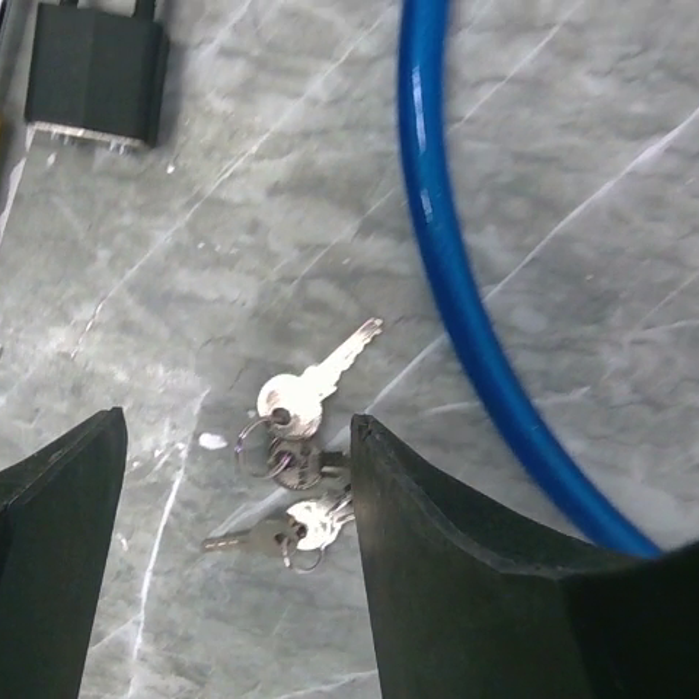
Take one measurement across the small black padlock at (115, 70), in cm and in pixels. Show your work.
Actual size ≈ 3.4 cm
Edges: (31, 60), (164, 76)
Apparent size = sqrt((164 - 31)^2 + (76 - 60)^2) = 134 px
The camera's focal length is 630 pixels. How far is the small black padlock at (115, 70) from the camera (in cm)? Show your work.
Distance from the camera = focal length * actual size / apparent size = 630 * 3.4 / 134 = 16.0 cm
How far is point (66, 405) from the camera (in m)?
0.20
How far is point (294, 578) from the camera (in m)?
0.20
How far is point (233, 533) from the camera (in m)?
0.20
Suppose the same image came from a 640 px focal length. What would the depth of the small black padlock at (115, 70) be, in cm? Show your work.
Distance from the camera = focal length * actual size / apparent size = 640 * 3.4 / 134 = 16.2 cm
